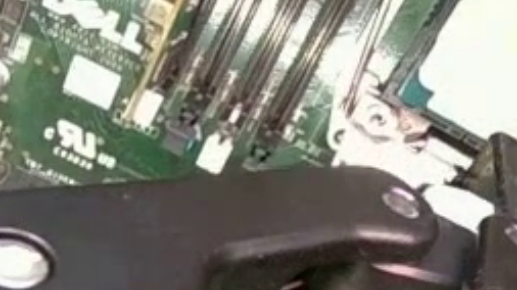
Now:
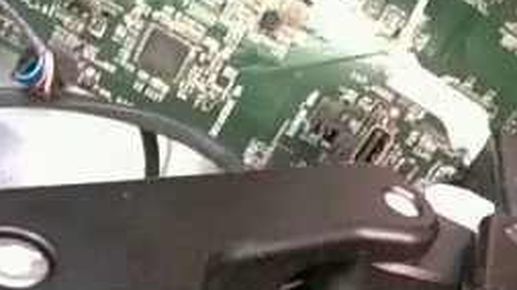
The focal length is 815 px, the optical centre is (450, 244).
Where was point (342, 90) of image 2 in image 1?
hidden
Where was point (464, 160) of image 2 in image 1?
out of view
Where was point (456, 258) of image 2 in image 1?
on the gripper
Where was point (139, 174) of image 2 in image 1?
out of view
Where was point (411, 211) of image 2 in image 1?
on the gripper
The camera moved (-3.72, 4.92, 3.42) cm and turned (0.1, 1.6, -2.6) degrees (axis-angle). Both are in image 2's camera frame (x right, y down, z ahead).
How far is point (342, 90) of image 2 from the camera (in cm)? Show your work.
Match in image 1: hidden, so can't triangulate
Estimated depth ≈ 22.0 cm
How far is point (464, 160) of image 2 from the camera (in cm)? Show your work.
Match in image 1: out of view, so can't triangulate
Estimated depth ≈ 23.1 cm
